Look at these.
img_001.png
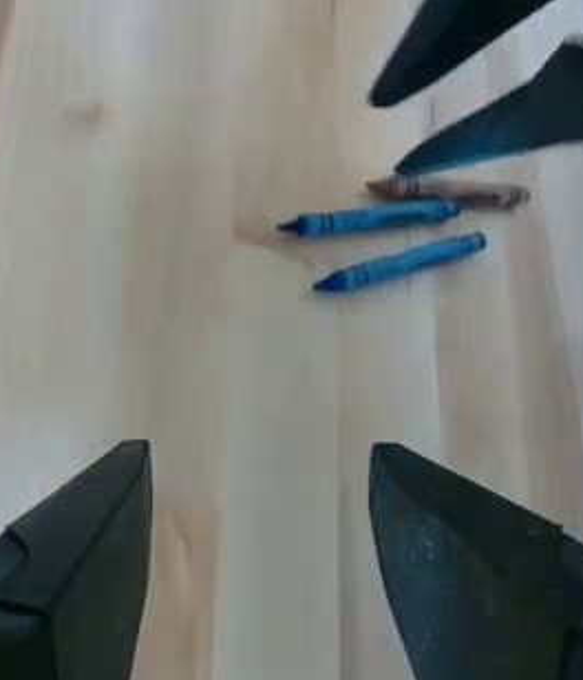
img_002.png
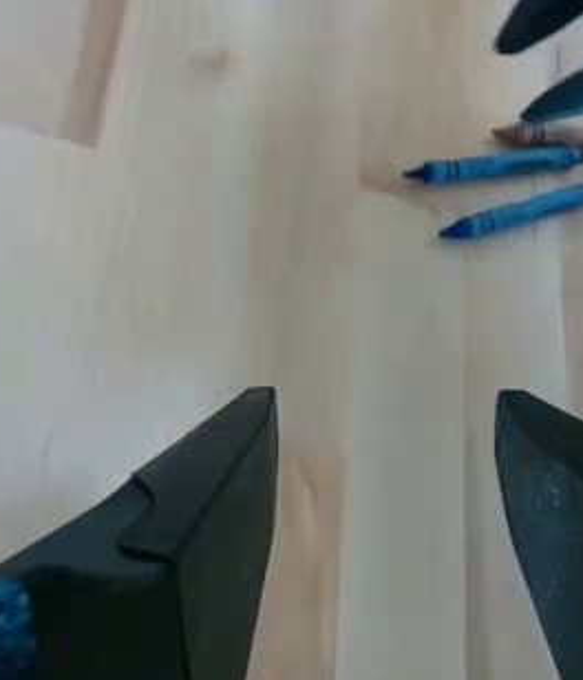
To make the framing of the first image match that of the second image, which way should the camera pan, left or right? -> Left
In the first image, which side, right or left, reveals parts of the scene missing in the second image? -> Right
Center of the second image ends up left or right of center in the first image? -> Left
